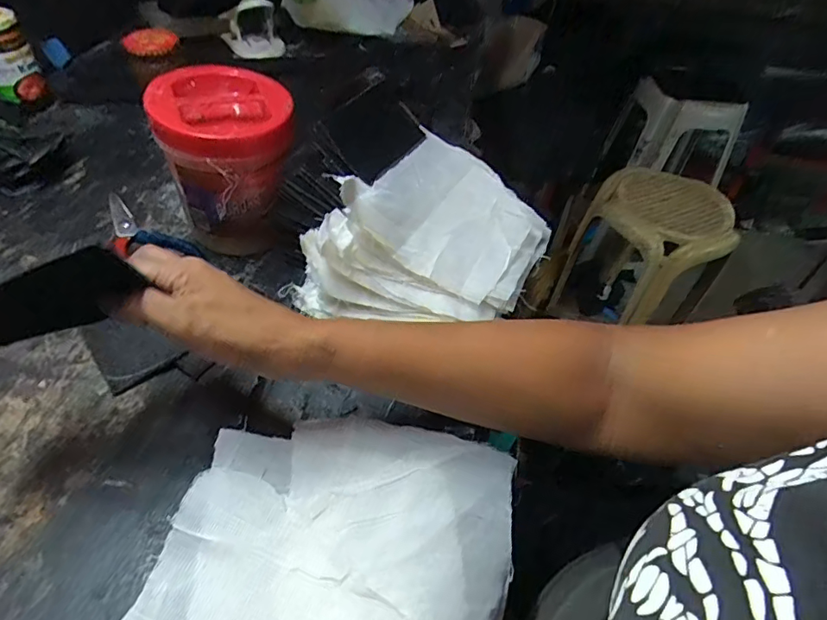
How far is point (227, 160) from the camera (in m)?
0.423
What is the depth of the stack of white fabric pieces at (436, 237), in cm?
46.4
